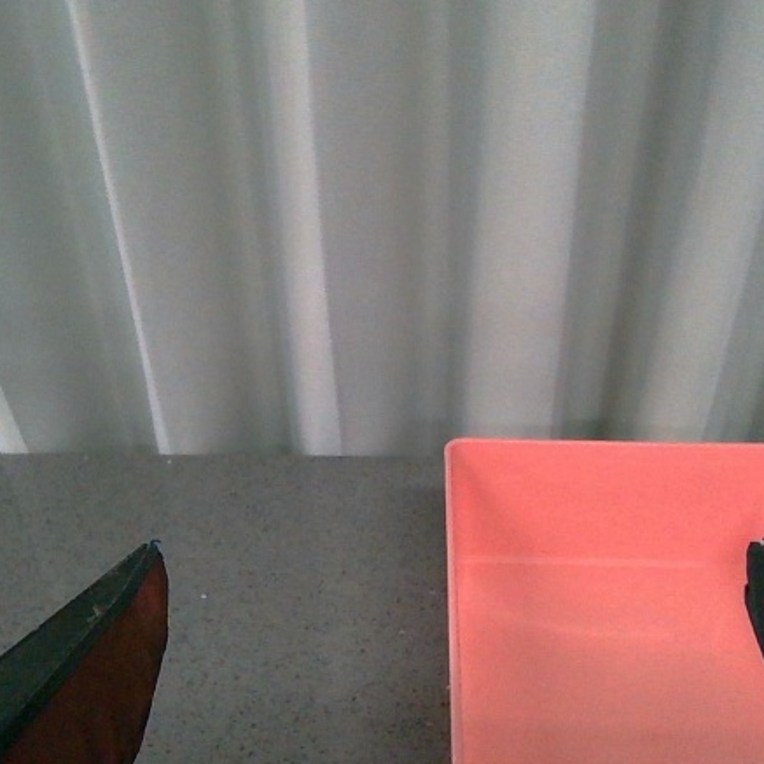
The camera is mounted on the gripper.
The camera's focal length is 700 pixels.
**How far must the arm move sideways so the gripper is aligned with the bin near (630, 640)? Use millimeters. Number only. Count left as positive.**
-154

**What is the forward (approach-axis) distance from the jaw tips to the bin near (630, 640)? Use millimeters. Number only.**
244

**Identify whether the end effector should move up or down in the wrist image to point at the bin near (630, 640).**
down

